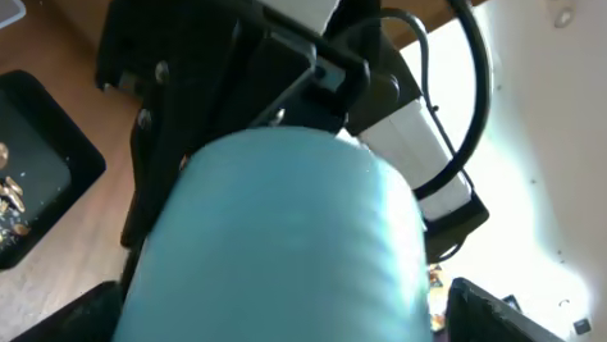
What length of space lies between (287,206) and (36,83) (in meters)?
0.650

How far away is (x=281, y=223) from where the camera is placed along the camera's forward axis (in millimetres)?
82

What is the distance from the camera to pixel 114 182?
2.265 ft

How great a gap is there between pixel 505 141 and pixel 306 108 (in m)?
3.211

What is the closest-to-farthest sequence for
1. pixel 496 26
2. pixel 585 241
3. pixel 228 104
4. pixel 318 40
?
pixel 228 104
pixel 318 40
pixel 496 26
pixel 585 241

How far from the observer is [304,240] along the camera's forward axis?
3.17 inches

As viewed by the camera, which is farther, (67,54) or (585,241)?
(585,241)

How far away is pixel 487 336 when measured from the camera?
0.261ft

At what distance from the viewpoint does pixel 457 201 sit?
392 mm

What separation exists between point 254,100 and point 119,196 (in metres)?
0.638

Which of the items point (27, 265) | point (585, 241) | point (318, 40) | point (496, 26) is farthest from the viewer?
point (585, 241)

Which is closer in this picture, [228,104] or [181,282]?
[181,282]

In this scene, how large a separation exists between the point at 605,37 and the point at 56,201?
3.243 metres

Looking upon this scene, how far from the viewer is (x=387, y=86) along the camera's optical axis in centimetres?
25.8

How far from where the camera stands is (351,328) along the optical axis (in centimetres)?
7.4

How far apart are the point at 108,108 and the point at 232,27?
741 millimetres

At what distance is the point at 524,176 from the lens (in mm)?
3154

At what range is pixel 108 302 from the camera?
8.8cm

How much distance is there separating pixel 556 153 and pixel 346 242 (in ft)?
11.480

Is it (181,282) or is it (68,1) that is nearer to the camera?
(181,282)

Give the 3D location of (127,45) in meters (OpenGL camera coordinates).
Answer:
(-0.067, 0.048, -0.154)

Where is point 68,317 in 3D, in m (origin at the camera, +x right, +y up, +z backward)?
(-0.042, -0.026, -0.074)

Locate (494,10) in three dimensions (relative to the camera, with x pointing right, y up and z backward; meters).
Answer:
(1.218, 1.021, -2.644)
